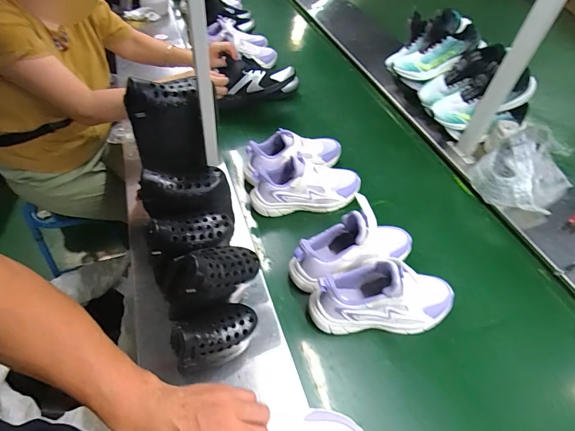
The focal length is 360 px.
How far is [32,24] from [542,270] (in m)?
1.16

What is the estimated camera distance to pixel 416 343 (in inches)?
25.45

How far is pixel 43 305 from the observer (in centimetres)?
32.4

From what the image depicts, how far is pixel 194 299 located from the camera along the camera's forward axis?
1.849 ft

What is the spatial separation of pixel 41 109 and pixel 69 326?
669 mm

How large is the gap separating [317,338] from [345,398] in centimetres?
10.0

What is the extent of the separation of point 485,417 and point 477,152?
58.9cm

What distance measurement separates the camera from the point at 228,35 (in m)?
1.12

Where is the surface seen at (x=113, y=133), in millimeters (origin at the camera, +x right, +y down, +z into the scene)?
(-436, -206, 858)

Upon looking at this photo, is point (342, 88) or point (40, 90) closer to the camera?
point (40, 90)

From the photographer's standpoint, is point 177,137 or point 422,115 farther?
point 422,115

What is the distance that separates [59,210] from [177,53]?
58.0 centimetres

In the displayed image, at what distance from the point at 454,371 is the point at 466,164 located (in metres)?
0.51

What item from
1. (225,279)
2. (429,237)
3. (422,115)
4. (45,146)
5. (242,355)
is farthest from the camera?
(422,115)

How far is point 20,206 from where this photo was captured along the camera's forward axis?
1097 mm

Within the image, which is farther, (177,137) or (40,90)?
(40,90)

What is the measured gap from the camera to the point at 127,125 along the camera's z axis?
0.90 m

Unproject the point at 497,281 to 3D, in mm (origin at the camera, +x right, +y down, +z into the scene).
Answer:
(417, 131, 738)

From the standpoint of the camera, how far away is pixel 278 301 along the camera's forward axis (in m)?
0.68

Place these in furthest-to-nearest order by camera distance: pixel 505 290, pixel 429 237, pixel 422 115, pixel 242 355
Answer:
pixel 422 115 > pixel 429 237 > pixel 505 290 > pixel 242 355

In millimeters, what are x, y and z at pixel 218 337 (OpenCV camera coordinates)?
(-99, 172, 507)

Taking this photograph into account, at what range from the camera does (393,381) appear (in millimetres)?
610

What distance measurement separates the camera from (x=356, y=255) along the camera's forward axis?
0.65 metres
